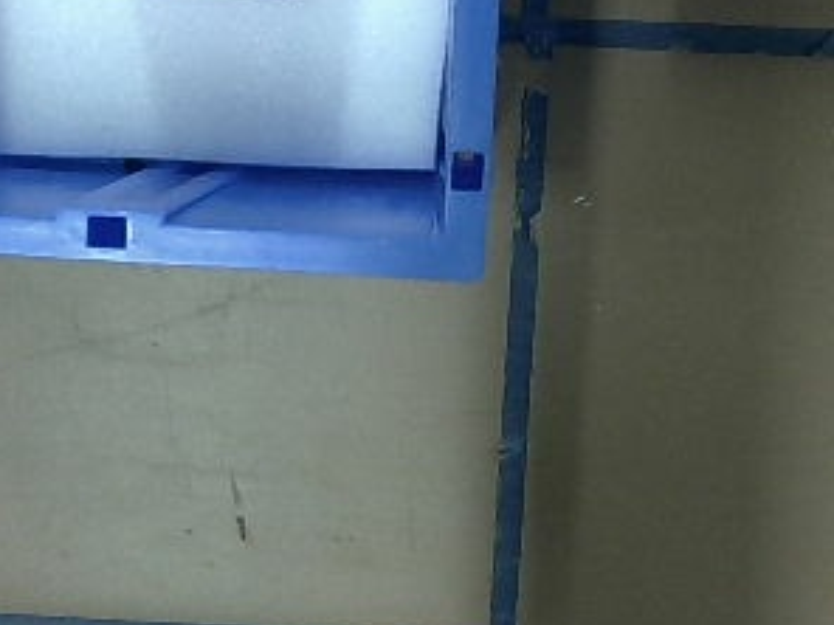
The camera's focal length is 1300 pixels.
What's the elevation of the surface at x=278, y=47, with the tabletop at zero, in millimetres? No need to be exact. 35 millimeters
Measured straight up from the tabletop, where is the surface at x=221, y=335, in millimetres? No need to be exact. 0 millimeters
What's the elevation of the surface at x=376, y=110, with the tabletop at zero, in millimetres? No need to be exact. 35 millimeters
